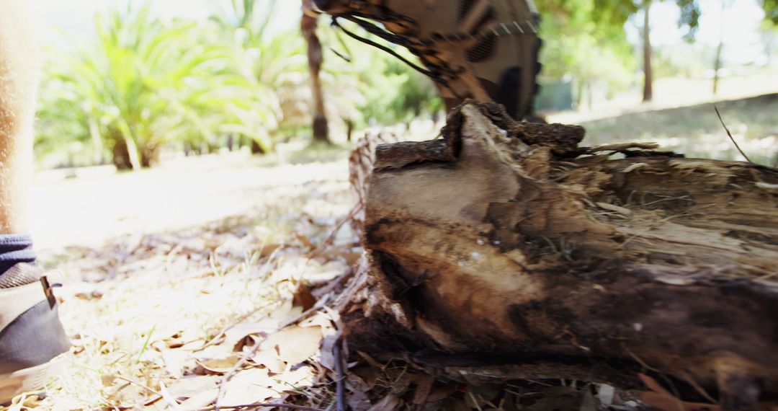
Operator: Estimate the distance from the camera to the dry twig at (731, 136).
Robot: 64.2 centimetres
